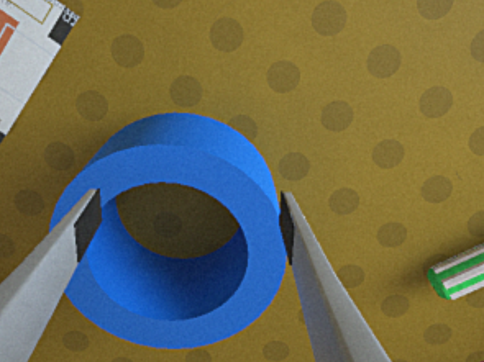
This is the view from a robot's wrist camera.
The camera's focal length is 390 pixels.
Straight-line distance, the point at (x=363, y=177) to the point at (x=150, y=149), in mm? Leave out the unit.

125

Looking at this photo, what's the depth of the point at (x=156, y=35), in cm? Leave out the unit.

18.9

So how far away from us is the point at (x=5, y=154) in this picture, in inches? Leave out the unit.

8.5

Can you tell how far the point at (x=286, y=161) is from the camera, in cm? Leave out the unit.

22.2

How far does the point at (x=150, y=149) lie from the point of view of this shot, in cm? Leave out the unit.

16.6

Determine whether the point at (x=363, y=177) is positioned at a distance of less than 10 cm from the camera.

No.

